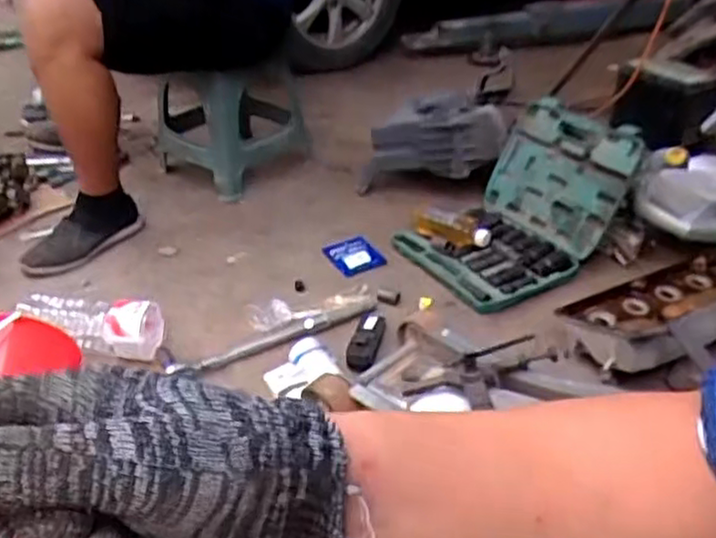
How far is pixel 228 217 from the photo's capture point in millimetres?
1641

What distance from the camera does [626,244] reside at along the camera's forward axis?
4.572ft

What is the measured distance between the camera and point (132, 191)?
1670mm

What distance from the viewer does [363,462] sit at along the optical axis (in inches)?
10.15

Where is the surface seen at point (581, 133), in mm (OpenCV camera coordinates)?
(459, -277, 1457)

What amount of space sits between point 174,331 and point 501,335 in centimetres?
58.0

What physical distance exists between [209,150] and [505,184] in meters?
0.697

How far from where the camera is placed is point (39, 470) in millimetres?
204

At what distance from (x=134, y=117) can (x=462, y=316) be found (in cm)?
138.8

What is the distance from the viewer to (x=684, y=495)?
30.2cm

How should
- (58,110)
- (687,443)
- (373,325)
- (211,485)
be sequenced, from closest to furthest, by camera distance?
(211,485)
(687,443)
(373,325)
(58,110)

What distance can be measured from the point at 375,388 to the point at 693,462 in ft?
2.464

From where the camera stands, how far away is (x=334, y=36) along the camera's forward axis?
259.8cm

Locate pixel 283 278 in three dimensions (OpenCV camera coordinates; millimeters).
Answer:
(-143, 18, 1367)

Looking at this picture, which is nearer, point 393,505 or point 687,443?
point 393,505

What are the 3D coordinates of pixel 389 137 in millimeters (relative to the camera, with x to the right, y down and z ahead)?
(72, -301, 1622)

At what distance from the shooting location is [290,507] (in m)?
0.236

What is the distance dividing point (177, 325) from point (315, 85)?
1230 millimetres

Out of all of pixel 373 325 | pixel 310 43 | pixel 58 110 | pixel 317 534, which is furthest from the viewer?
pixel 310 43

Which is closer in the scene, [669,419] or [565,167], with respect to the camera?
[669,419]

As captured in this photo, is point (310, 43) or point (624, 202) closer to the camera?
point (624, 202)

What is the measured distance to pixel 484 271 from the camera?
1.360 meters

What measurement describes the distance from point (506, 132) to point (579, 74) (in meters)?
0.701
